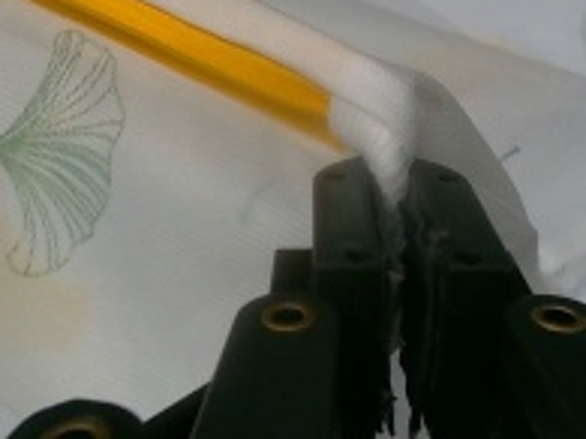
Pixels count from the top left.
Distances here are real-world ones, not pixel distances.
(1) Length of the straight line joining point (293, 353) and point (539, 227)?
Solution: 19.4 cm
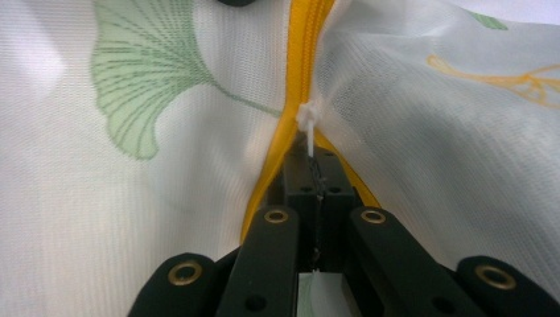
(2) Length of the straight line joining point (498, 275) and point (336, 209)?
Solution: 3.6 cm
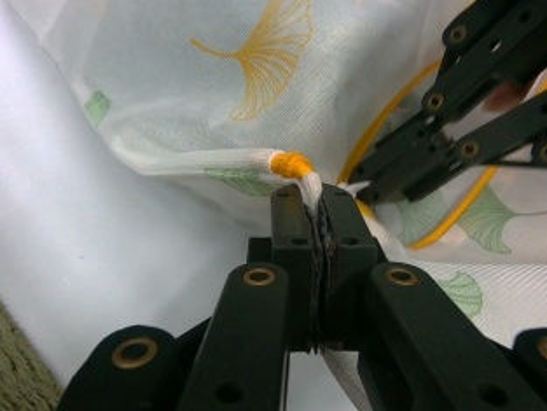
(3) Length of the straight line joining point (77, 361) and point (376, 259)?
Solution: 18.2 cm
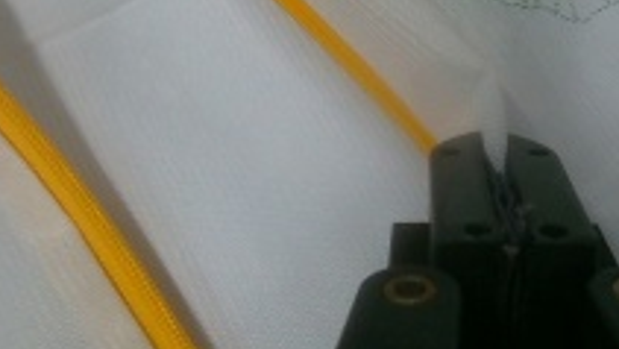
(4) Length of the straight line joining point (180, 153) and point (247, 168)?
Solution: 2.2 cm
